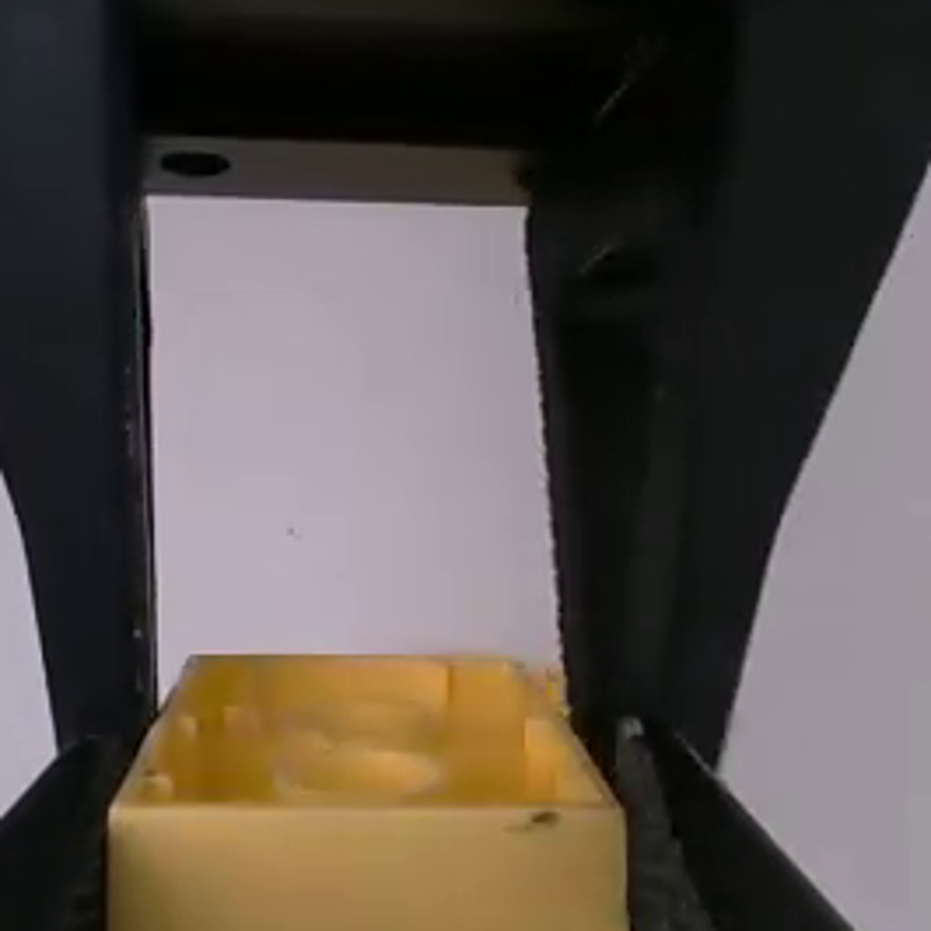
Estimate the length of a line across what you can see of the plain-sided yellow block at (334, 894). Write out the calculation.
Real size ≈ 3.0 cm
Opposite edges: (110, 894), (624, 894)
Size in the image = 624 - 110 = 514 px
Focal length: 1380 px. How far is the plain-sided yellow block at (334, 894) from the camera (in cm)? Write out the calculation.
Depth = focal length * real size / size in the image = 1380 * 3.0 / 514 = 8.1 cm
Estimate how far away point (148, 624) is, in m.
0.104
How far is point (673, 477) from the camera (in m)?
0.108
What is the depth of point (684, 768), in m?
0.084
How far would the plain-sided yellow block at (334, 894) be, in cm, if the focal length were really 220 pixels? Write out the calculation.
Depth = focal length * real size / size in the image = 220 * 3.0 / 514 = 1.3 cm
